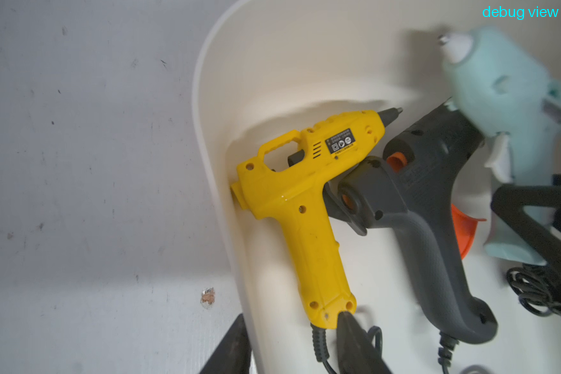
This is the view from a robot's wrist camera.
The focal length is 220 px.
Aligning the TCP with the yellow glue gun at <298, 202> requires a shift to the right.
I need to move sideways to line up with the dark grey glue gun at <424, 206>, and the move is 9 cm right.
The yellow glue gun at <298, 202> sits 12 cm from the camera.
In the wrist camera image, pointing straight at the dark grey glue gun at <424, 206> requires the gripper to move up.
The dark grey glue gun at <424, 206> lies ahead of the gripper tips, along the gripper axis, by 5 cm.
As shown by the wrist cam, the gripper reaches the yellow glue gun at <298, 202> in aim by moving up.
